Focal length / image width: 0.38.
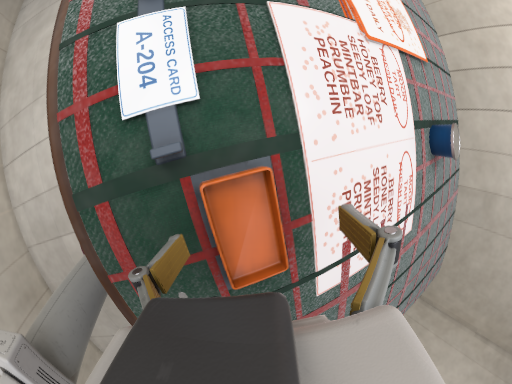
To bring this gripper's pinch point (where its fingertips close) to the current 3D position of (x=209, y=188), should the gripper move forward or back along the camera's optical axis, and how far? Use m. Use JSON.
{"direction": "forward", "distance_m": 0.040}

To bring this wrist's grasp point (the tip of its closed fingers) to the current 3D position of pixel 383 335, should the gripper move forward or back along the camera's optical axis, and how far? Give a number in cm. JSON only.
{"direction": "back", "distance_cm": 13.8}

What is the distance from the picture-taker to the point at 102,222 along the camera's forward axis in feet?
0.582

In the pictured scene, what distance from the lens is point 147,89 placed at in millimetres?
165

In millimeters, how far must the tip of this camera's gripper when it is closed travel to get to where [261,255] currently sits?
91

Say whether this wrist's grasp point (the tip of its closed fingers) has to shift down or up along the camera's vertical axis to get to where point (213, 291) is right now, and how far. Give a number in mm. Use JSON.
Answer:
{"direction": "down", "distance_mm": 103}

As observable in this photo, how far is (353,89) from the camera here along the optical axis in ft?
0.825

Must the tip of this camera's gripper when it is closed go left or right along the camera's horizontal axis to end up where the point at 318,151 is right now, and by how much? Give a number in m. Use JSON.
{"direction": "right", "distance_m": 0.081}

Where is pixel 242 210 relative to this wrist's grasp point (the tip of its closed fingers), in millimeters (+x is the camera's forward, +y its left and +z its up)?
(57, 20, 15)

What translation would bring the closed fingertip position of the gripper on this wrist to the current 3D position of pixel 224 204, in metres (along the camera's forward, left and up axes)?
(0.049, 0.040, 0.023)

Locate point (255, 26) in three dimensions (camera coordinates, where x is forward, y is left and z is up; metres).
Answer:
(0.191, 0.001, 0.220)

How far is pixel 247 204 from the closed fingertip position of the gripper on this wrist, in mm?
63

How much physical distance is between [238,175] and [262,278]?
5.37 inches

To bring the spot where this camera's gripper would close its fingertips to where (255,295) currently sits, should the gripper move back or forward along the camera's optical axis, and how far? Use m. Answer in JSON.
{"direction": "back", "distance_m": 0.136}

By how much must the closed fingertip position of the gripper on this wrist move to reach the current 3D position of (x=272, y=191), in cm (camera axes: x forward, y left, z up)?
(4.9, -1.5, 3.8)

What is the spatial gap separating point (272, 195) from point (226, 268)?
0.333 feet

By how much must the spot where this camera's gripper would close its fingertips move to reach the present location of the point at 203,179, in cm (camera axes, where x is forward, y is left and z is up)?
(4.4, 6.3, 5.1)

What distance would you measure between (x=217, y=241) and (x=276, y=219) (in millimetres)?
75

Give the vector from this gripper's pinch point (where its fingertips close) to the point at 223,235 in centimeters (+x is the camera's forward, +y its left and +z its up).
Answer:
(5.5, 4.3, -1.5)

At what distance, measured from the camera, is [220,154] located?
211 mm
